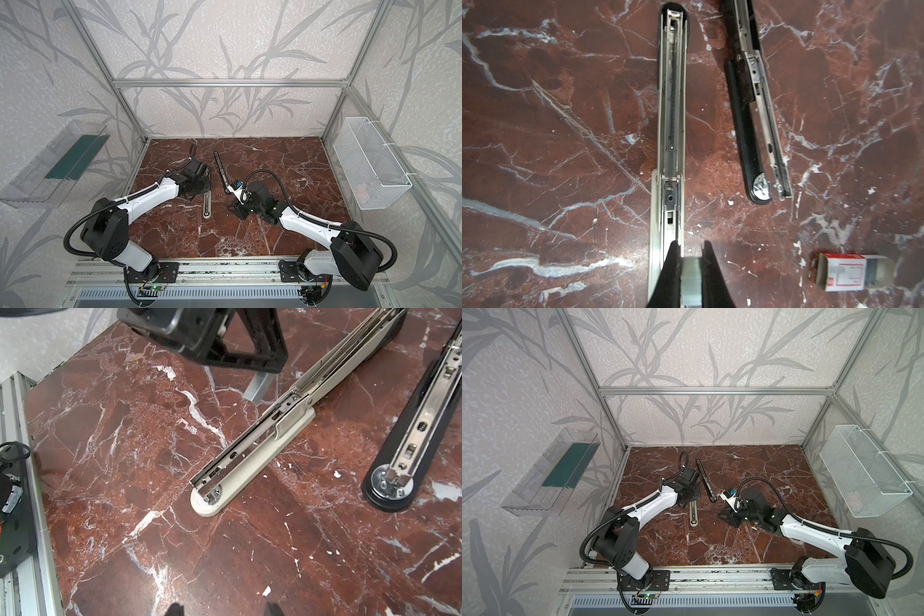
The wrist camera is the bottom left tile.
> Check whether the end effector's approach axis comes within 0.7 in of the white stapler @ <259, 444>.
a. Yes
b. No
b.
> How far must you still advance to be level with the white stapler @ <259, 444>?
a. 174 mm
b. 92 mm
a.
